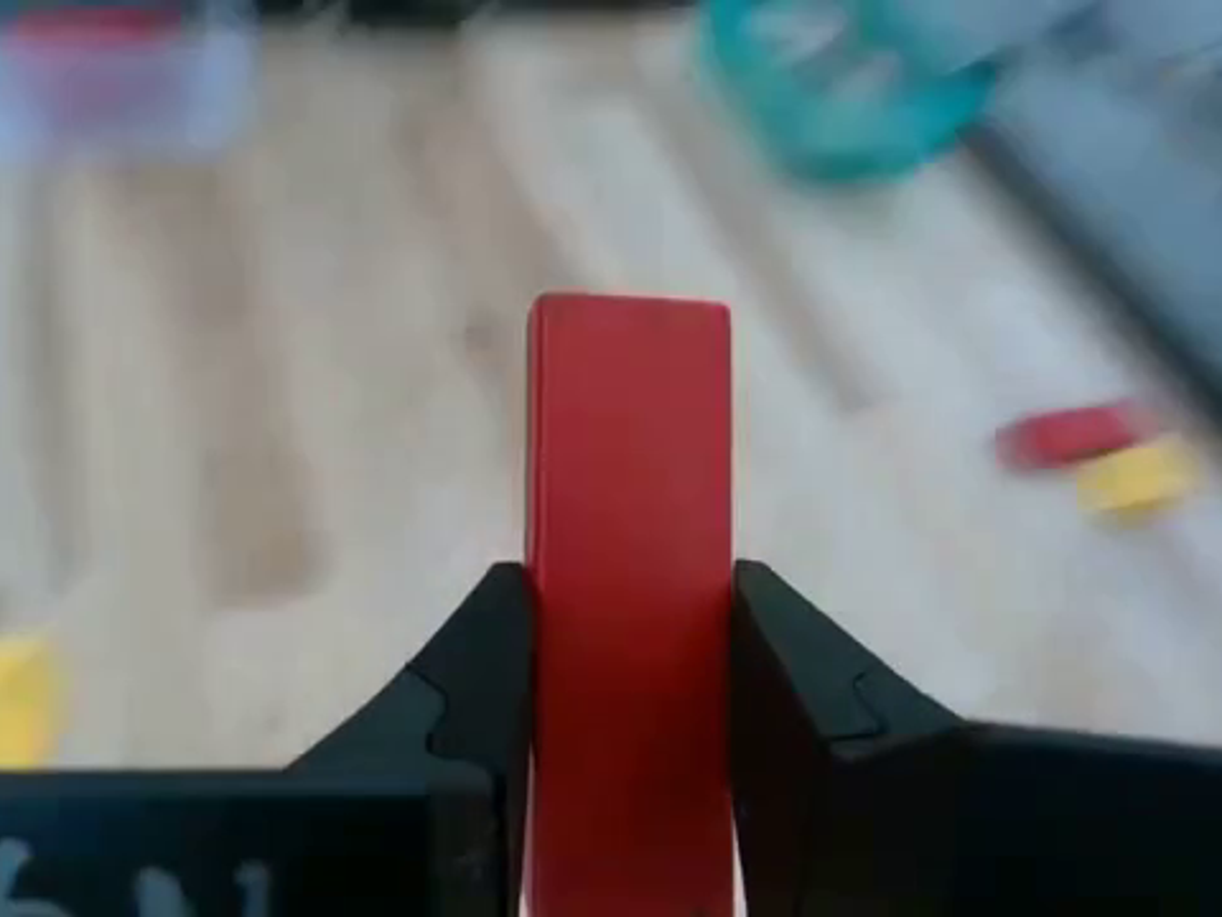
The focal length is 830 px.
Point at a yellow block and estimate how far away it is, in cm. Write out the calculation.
Location: (1136, 480)
Edges: (1126, 448), (1148, 514)
Size in pixels = sqrt((1148 - 1126)^2 + (514 - 448)^2) = 70 px
Real size: about 3.4 cm
Depth = focal length * real size / size in pixels = 830 * 3.4 / 70 = 40.3 cm
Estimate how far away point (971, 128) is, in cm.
57.3
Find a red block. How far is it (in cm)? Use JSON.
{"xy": [627, 355], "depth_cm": 10.1}
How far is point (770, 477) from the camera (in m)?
0.39
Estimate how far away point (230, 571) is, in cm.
32.4
